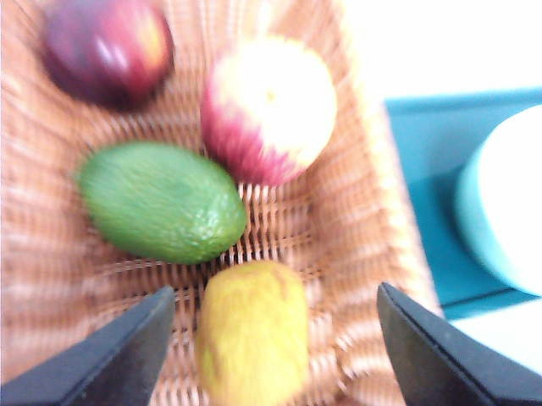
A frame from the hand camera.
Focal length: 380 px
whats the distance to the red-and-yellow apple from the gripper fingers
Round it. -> Approx. 10cm.
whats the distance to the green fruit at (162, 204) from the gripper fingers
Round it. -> Approx. 8cm.
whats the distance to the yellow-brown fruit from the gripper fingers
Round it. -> Approx. 5cm.
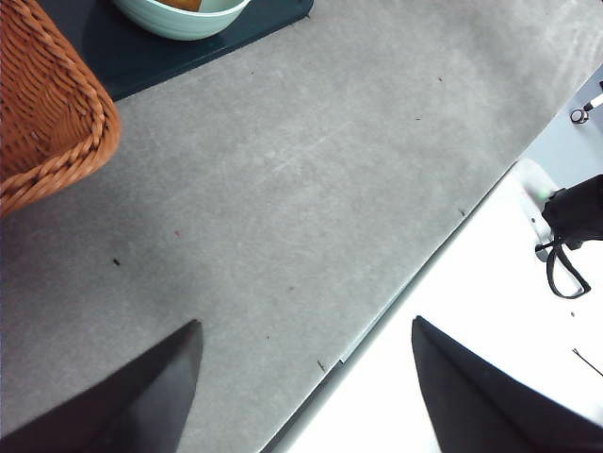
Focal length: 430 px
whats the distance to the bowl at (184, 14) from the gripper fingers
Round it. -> Approx. 27cm.
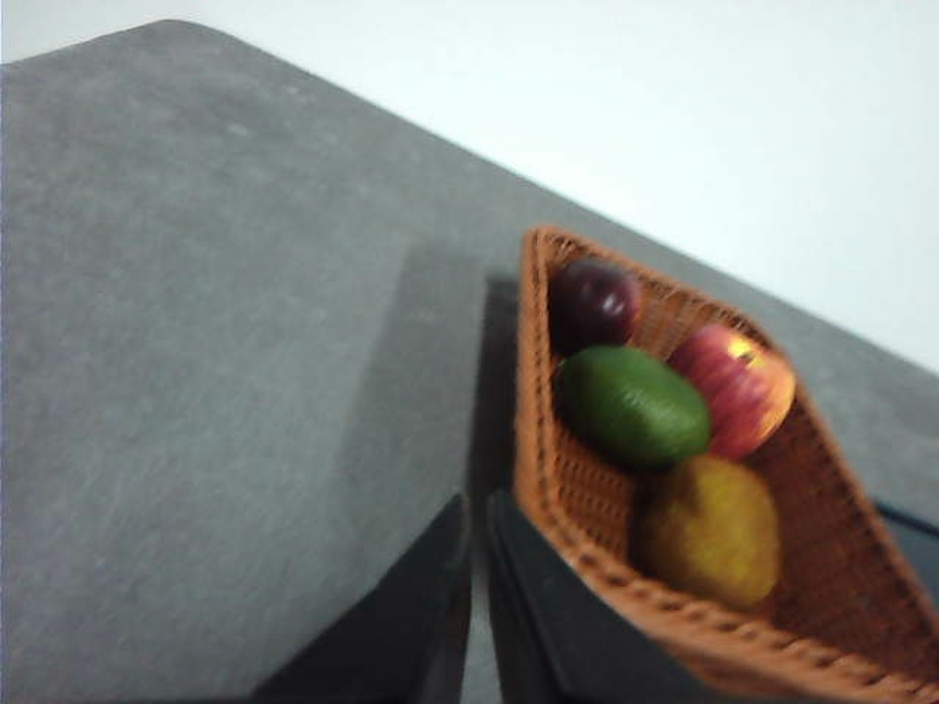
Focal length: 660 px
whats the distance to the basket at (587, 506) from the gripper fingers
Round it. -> Approx. 21cm.
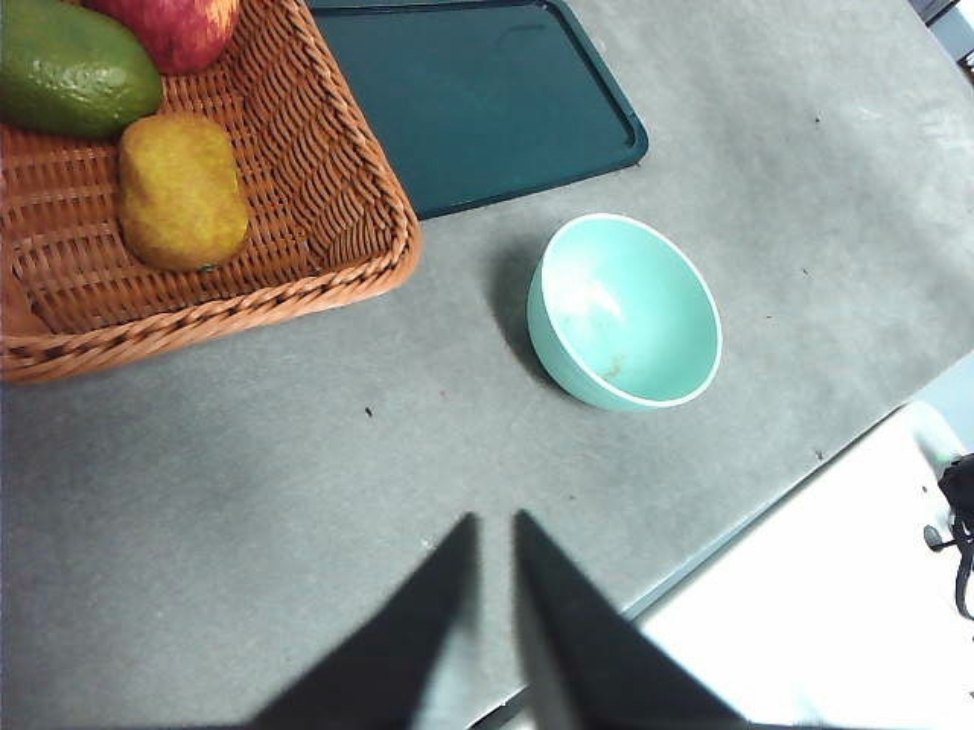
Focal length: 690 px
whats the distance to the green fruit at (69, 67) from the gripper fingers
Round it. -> Approx. 29cm.
